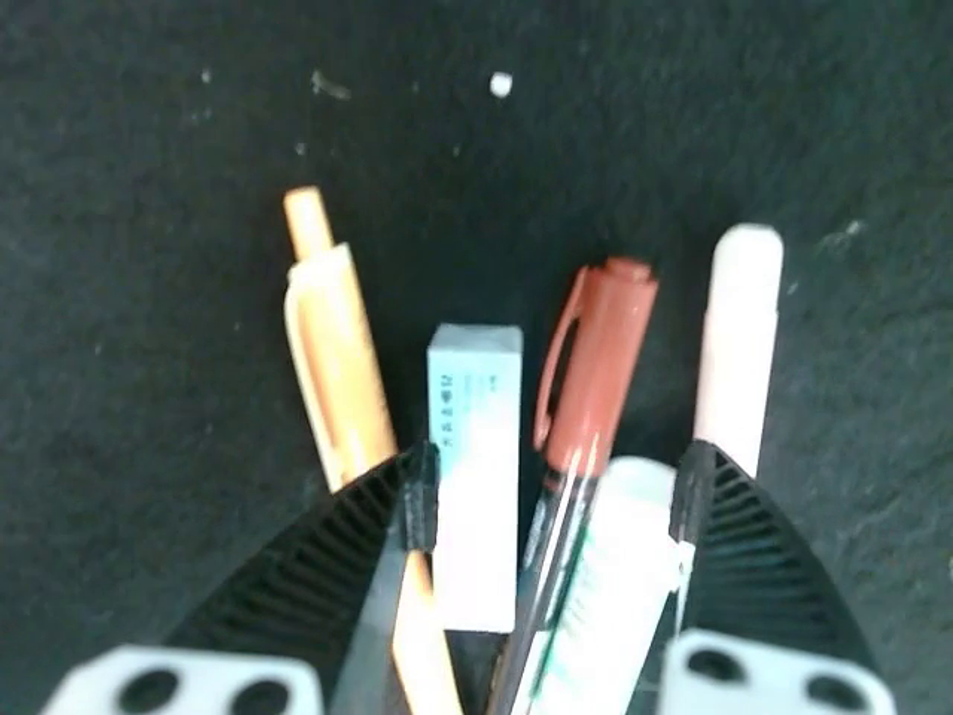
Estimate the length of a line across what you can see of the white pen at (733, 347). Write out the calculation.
Real size ≈ 1.4 cm
Endpoints: (701, 344), (772, 352)
Apparent size = √((772 − 701)² + (352 − 344)²) = 71 px
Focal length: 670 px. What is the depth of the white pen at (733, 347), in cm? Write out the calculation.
Distance = focal length × real size / apparent size = 670 × 1.4 / 71 = 13.2 cm
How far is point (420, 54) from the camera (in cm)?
11.5
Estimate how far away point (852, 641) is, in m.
0.081
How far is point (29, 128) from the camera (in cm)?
11.3
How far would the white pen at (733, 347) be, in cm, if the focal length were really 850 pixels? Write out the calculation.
Distance = focal length × real size / apparent size = 850 × 1.4 / 71 = 16.8 cm
